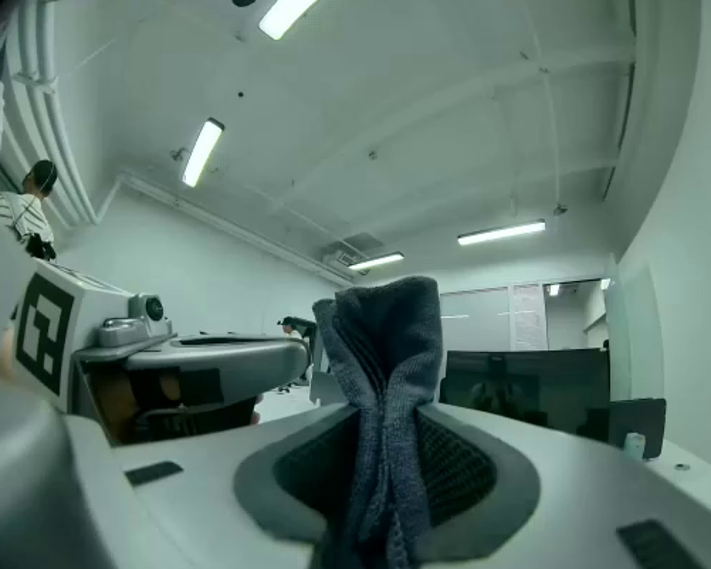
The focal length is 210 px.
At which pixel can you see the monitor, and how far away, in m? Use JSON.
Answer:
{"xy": [525, 380], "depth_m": 0.570}

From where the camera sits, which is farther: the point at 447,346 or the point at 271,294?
the point at 271,294

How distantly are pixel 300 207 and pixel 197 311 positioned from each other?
2.400m

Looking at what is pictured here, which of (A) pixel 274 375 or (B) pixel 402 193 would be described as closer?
(A) pixel 274 375

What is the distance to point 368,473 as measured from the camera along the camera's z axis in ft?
0.266

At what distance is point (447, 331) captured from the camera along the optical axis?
10.755 ft

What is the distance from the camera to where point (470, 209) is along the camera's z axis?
3209 millimetres

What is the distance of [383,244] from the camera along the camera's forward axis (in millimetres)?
4792

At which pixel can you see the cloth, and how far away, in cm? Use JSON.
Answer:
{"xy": [385, 352], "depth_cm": 10.2}

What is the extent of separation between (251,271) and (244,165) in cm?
180.3

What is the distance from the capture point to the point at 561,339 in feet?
13.065

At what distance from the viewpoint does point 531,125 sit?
1619mm

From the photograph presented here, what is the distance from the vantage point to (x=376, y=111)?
77.61 inches

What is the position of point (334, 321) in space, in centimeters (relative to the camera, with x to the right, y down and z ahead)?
(-1.1, 1.9, 11.0)

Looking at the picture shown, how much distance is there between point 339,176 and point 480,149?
1928mm

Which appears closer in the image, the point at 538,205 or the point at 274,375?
the point at 274,375

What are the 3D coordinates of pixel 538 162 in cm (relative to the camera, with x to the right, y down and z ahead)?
(227.1, -164.0, 197.6)

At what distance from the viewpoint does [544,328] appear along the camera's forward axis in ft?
7.344

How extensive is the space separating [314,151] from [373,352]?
309.3 cm
